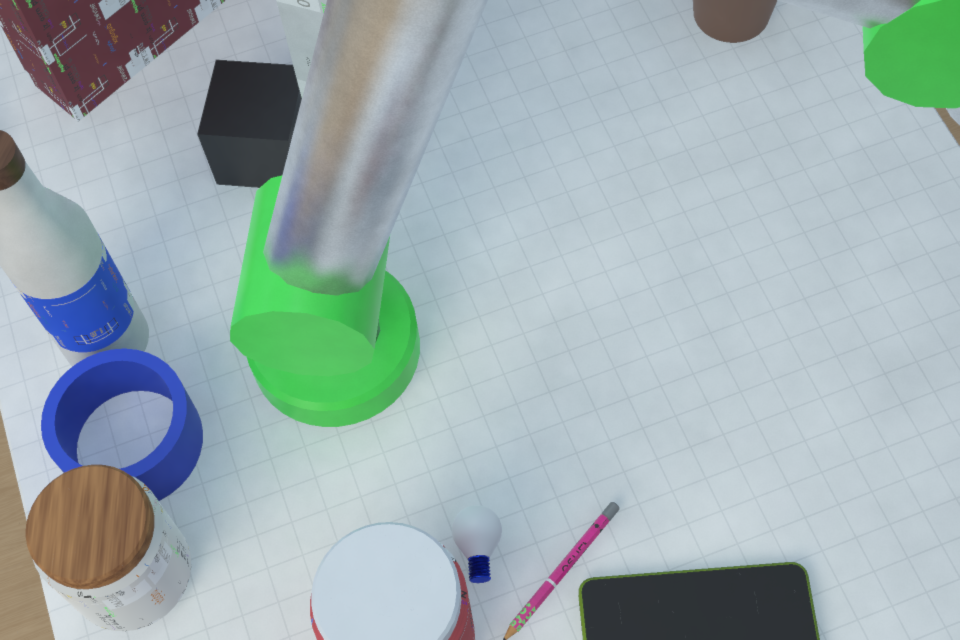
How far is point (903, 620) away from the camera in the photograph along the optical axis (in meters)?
0.86

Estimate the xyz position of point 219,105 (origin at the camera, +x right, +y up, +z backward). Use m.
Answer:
(-0.182, 0.150, -0.983)

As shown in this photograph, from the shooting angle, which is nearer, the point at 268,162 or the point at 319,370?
the point at 319,370

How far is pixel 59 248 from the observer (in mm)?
831

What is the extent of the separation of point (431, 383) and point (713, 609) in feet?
0.78

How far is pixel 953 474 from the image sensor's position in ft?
2.96

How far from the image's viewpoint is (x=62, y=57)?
1.00 metres

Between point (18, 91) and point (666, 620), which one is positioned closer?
point (666, 620)

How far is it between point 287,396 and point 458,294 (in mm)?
146

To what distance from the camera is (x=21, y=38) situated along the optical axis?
1001 mm

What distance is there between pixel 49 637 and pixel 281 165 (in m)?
1.07

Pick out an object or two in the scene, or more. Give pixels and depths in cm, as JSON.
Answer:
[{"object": "bottle", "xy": [63, 266], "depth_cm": 83.8}, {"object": "cube", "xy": [249, 121], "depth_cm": 97.6}]

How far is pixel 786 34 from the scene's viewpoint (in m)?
1.07

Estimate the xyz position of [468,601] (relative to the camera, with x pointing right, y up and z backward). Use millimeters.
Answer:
(-6, -159, -792)

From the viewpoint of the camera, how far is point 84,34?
1007 mm

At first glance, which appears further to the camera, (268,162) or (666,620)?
(268,162)

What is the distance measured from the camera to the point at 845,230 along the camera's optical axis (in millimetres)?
989

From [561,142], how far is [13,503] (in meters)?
1.19
